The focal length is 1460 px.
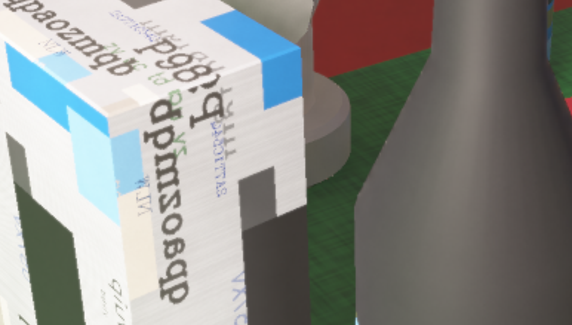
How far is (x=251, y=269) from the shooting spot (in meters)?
0.47

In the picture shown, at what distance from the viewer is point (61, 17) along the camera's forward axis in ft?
1.52

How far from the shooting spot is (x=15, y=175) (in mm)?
486

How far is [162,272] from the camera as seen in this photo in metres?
0.45

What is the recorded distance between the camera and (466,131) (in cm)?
39.2

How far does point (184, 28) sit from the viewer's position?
0.45 metres

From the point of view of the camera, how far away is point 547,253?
0.40 metres

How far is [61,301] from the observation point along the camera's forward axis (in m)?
0.49

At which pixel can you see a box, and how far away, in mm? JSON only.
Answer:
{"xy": [114, 229], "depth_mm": 432}
